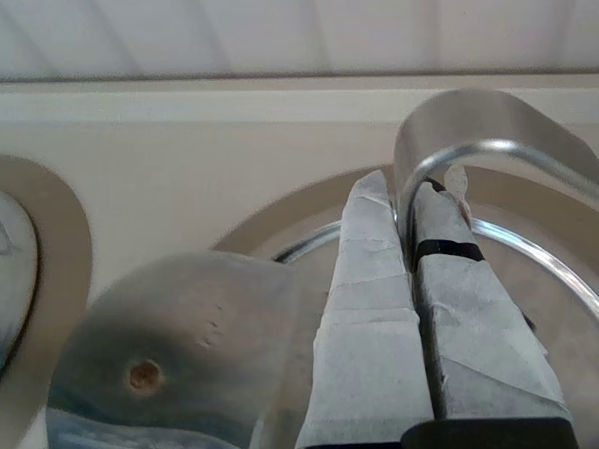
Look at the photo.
Looking at this photo, what's the depth of pixel (x=503, y=4)? No need to be exact. 10 inches
Could you check which is nearer to the camera, pixel (x=108, y=243) or pixel (x=16, y=160)? pixel (x=108, y=243)
I'm wondering how far pixel (x=19, y=129) is from pixel (x=239, y=60). No need to be exact. 9 inches
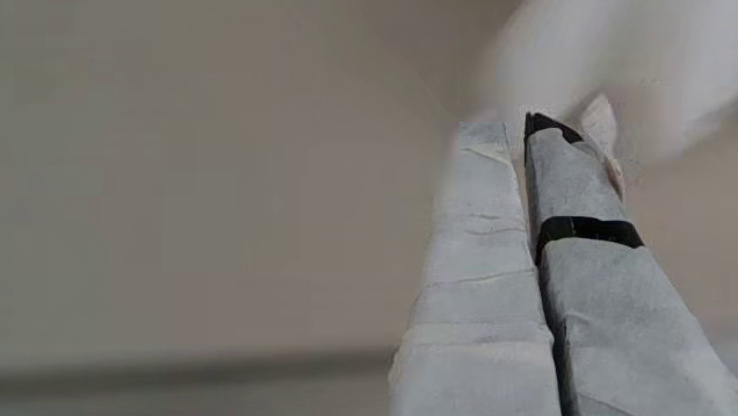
Looking at this photo, what's the depth of pixel (x=541, y=59)? No need to be exact. 13 inches
Could you check which is nearer to the camera, pixel (x=165, y=334) or pixel (x=378, y=31)? pixel (x=165, y=334)
I'm wondering how far pixel (x=580, y=48) is from pixel (x=319, y=99). No need to be exact. 5 inches
